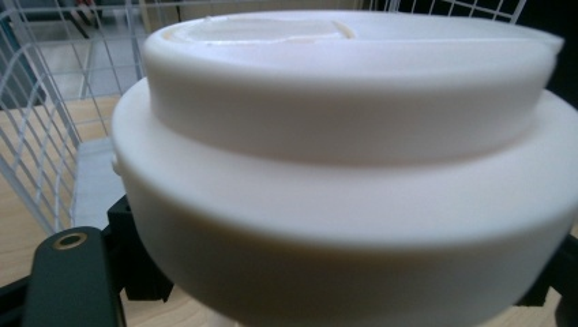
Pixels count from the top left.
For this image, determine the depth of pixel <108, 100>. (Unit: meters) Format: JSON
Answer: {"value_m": 0.38}
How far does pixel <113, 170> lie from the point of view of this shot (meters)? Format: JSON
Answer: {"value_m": 0.28}
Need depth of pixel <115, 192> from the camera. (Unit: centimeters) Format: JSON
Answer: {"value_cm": 26}
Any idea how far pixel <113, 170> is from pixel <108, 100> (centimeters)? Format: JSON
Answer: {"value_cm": 15}
